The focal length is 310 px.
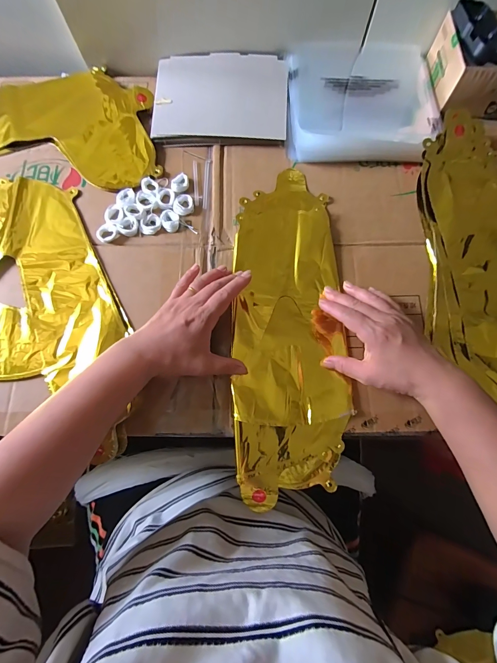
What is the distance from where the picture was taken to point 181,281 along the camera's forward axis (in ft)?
1.28

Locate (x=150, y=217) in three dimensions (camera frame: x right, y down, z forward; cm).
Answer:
(-13.8, -16.2, 43.9)

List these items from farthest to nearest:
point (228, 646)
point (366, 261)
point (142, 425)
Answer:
point (366, 261) → point (142, 425) → point (228, 646)

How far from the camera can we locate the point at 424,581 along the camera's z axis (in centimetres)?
64.9

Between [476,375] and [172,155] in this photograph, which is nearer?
[476,375]

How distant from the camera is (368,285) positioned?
0.41 meters

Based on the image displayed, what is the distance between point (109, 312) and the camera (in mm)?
401

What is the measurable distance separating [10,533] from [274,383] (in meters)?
0.28

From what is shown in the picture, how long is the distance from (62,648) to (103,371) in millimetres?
200

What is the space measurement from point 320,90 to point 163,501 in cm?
66.7

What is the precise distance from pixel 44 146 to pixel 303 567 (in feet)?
2.17

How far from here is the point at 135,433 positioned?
1.211 ft

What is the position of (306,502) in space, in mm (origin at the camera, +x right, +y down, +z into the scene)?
(88, 260, 470)

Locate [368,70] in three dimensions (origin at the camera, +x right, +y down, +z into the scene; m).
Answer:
(0.210, -0.457, 0.543)

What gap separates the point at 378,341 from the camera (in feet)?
1.07

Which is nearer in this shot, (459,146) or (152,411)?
(152,411)

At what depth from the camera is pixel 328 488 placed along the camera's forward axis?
1.177 feet

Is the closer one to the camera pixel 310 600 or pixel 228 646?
pixel 228 646

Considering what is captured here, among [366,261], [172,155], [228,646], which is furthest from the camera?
[172,155]

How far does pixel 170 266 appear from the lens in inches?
16.54

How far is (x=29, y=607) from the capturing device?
239mm

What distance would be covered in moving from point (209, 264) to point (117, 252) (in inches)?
5.14

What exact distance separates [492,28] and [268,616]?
0.75 meters
